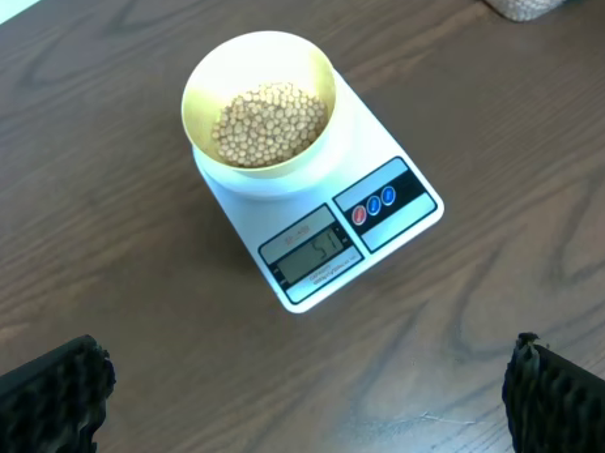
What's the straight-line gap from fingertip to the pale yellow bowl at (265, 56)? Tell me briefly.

11.8 inches.

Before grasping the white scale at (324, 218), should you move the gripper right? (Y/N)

Y.

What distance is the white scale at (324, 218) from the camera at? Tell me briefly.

The camera is 13.5 inches from the white scale at (324, 218).

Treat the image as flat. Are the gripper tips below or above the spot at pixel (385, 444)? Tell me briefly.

The gripper tips appear above the spot at pixel (385, 444) in the image.

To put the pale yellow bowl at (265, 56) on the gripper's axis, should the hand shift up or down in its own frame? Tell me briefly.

Move the gripper up.

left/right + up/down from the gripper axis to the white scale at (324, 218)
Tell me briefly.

Go 0.4 inches to the right and 3.1 inches down.

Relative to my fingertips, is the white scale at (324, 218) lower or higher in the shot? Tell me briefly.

In the shot, the white scale at (324, 218) appears higher than the fingertips.

